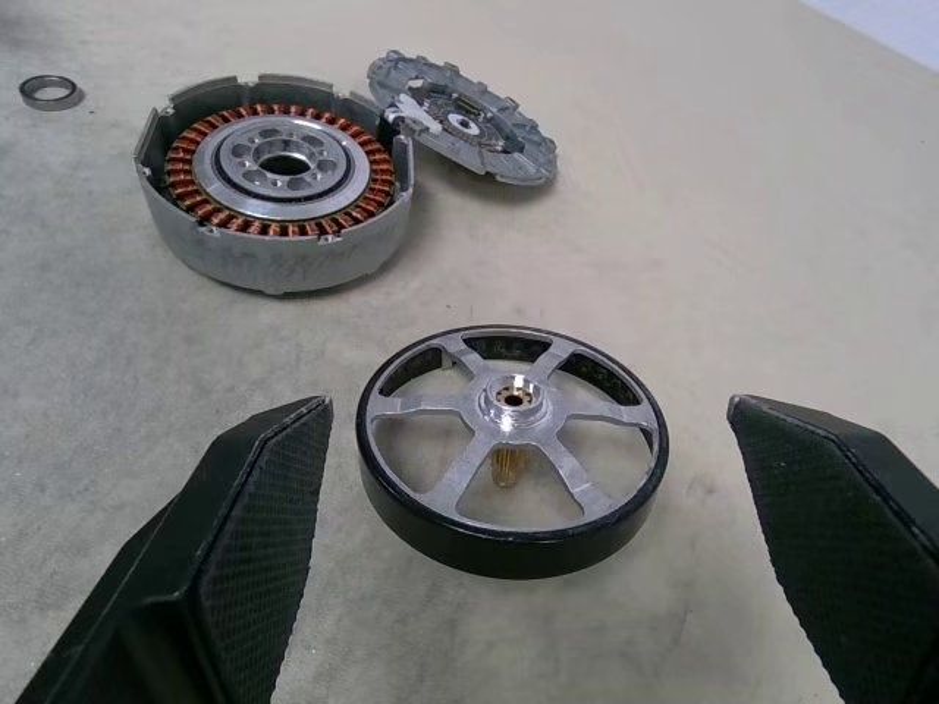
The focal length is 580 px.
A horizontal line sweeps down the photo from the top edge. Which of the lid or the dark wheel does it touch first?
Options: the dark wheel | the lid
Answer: the lid
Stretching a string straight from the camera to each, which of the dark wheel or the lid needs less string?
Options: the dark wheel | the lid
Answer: the dark wheel
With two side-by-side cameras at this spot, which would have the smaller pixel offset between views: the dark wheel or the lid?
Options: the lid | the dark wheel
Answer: the lid
